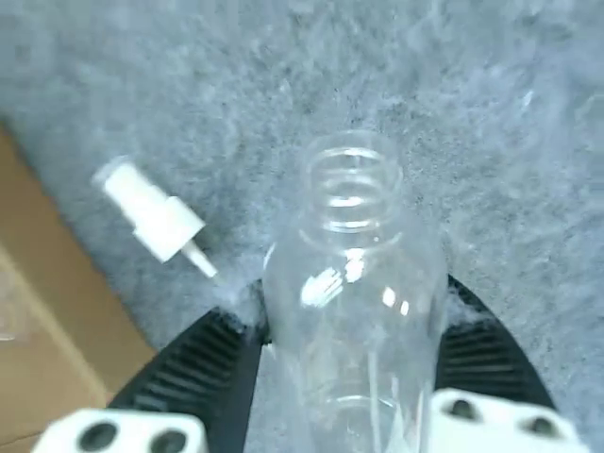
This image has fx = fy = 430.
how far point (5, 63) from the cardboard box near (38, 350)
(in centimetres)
13.9 centimetres
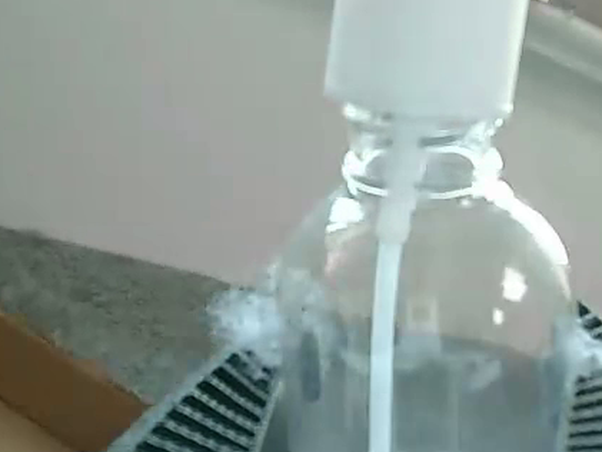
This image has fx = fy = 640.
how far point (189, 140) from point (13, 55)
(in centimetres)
11.6 centimetres
